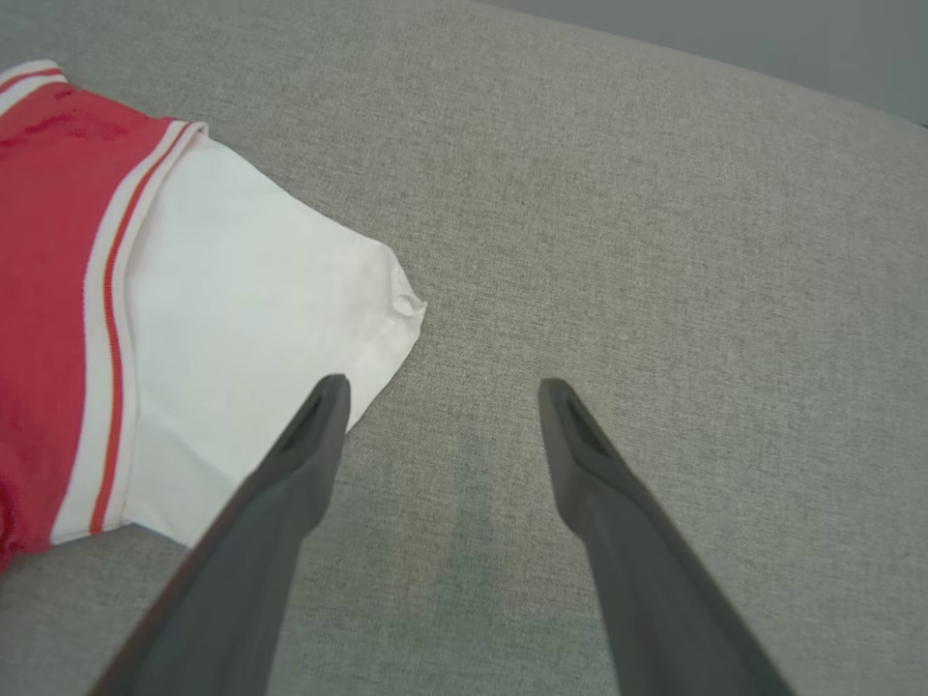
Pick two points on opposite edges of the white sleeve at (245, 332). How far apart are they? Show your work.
Actual span ≈ 13.0 cm
Opposite edges: (128, 521), (319, 213)
Span in the image = √((319 - 128)² + (521 - 213)²) = 362 px
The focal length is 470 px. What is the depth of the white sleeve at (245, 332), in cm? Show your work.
Distance = focal length · actual span / span in the image = 470 · 13.0 / 362 = 16.9 cm
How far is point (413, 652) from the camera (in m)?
0.16
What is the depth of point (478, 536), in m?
0.17
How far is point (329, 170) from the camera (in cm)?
19.9
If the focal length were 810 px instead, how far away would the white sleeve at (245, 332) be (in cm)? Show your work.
Distance = focal length · actual span / span in the image = 810 · 13.0 / 362 = 29.1 cm
